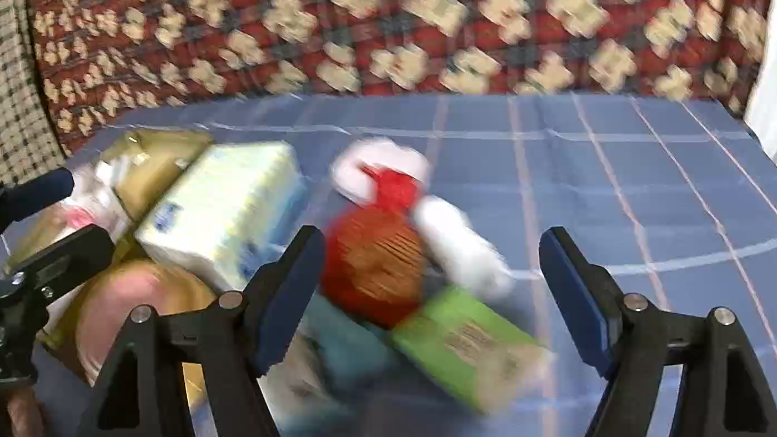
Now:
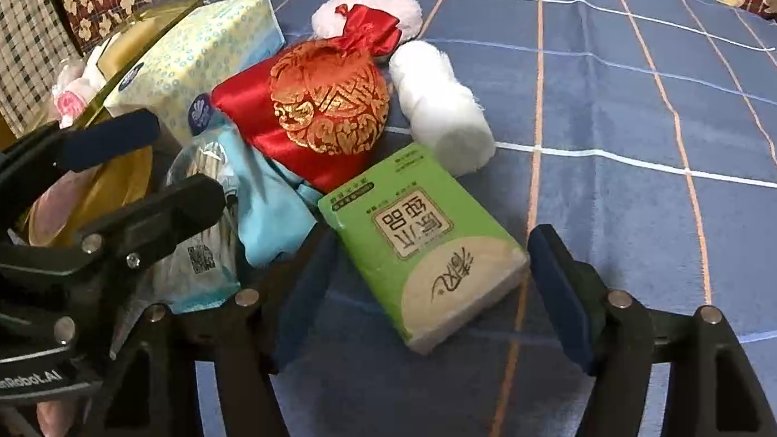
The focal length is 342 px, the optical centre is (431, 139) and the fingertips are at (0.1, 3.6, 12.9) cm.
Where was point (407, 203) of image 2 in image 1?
[463, 330]
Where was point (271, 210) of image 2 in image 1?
[350, 346]
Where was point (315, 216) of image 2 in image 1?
[387, 346]
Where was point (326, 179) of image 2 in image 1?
[388, 318]
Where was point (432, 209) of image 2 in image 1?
[481, 331]
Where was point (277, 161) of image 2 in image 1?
[350, 309]
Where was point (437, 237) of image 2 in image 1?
[489, 349]
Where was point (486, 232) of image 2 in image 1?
[522, 341]
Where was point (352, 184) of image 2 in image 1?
[417, 321]
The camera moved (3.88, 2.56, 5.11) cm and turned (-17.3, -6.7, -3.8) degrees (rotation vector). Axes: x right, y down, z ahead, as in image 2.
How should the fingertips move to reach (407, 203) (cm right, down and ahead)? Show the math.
Match in image 1: (463, 330)
Lens distortion: large, but it has little effect on this depth
Corrected for the turn = (463, 330) rotated by (17.3, 6.7, 3.8) degrees = (490, 215)
Disparity in x = 490 − 407 = 83 px
Pixels from centre = 490 − 431 = 59 px
Depth = (focal length × move right − pixels from centre × move ahead) ÷ disparity = (342 × 3.88 − 59 × 5.11) ÷ 83 = (1326.96 − 301.49) ÷ 83 = 1025.47 ÷ 83 = 12.4 cm
Right of the camera = (x − centre x) × depth ÷ focal length = (407 − 431) × 12.4 ÷ 342 = -0.9 cm
Down from the camera = (y − centre y) × depth ÷ focal length = (203 − 139) × 12.4 ÷ 342 = 2.3 cm
Offset = (right, down, depth) − fingertips = (-0.9, 2.3, 12.4) − (0.1, 3.6, 12.9) = (-1.0, -1.3, -0.5) cm
Would closing now pinch that exact spot? maybe
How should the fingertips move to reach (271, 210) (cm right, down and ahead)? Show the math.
Match in image 1: (350, 346)
Lens distortion: large, but it has little effect on this depth
Corrected for the turn = (350, 346) rotated by (17.3, 6.7, 3.8) degrees = (390, 217)
Disparity in x = 390 − 271 = 119 px
Pixels from centre = 390 − 431 = -41 px
Depth = (focal length × move right − pixels from centre × move ahead) ÷ disparity = (342 × 3.88 − (-41) × 5.11) ÷ 119 = (1326.96 − (-209.51)) ÷ 119 = 1536.47 ÷ 119 = 12.9 cm
Right of the camera ≈ -6.6 cm
Down from the camera ≈ 2.9 cm
Offset = (right, down, depth) − fingertips = (-6.6, 2.9, 12.9) − (0.1, 3.6, 12.9) = (-6.7, -0.7, 0.0) cm
Would closing now pinch that exact spot? no
